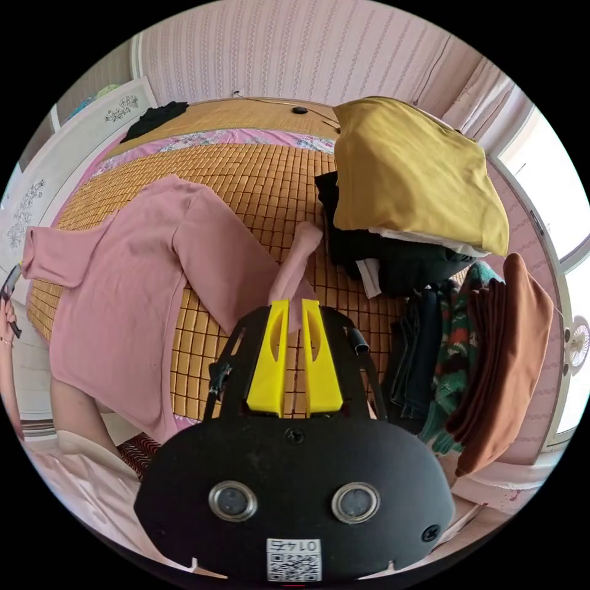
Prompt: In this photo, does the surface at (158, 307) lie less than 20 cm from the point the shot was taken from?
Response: no

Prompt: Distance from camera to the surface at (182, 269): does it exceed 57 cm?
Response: no

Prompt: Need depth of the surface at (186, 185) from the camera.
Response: 35.4 cm

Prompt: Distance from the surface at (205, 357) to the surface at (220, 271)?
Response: 16.6 cm

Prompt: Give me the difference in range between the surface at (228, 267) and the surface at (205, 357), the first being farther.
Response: 4.7 cm

